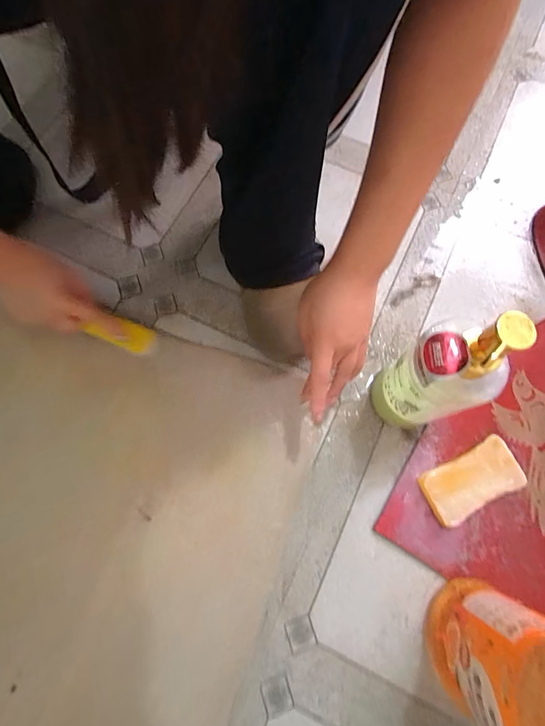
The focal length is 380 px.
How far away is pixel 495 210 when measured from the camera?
20.67 inches

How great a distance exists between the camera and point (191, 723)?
0.351m

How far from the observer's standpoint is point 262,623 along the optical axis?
37.5cm

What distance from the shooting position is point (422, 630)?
1.227 feet

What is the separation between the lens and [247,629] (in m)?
0.373

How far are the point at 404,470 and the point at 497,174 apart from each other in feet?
1.476

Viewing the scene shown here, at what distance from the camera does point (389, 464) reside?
42.1 cm

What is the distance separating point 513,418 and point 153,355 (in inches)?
16.69

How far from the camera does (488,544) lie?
0.397m

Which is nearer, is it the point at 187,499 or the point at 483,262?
the point at 187,499

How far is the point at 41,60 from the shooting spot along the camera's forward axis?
0.482 meters

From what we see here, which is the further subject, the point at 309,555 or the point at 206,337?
the point at 206,337

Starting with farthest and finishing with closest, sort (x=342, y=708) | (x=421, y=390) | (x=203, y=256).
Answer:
(x=203, y=256), (x=342, y=708), (x=421, y=390)

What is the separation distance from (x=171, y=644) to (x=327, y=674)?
6.03 inches

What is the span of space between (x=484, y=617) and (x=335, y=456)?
0.184 m

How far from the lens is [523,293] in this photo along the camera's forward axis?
0.487 m

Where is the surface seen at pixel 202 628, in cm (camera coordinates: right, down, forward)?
(-7.0, 26.2, 37.5)

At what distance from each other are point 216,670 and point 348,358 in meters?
0.324

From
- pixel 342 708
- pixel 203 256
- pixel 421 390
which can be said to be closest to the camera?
pixel 421 390

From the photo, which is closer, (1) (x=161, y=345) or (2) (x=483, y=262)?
(1) (x=161, y=345)

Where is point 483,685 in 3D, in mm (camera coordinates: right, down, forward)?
(153, 234, 278)

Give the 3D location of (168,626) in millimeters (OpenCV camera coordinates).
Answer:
(-104, 262, 377)

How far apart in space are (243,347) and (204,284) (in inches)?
4.02
